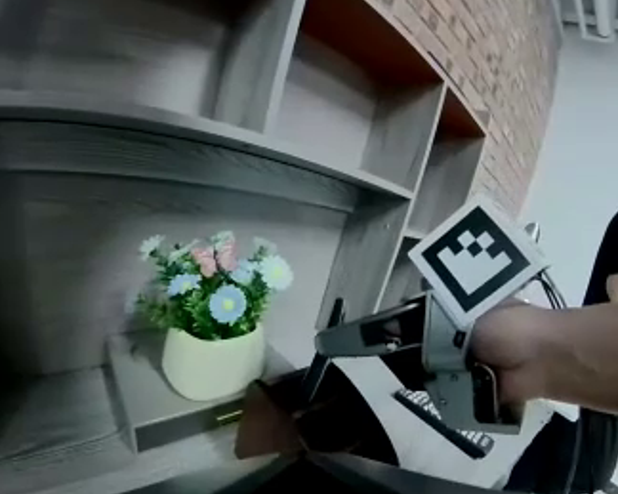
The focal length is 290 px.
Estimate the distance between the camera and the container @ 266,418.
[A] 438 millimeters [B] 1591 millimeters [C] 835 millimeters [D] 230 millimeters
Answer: [D] 230 millimeters
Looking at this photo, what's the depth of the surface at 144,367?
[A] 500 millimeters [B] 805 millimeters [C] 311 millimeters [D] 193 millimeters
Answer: [C] 311 millimeters
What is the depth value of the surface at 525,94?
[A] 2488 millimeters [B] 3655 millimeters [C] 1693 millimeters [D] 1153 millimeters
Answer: [D] 1153 millimeters
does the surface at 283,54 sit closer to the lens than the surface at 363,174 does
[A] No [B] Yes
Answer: [B] Yes
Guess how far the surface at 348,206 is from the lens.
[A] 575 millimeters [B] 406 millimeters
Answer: [A] 575 millimeters
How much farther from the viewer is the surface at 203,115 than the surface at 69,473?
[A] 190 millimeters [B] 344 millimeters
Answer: [A] 190 millimeters
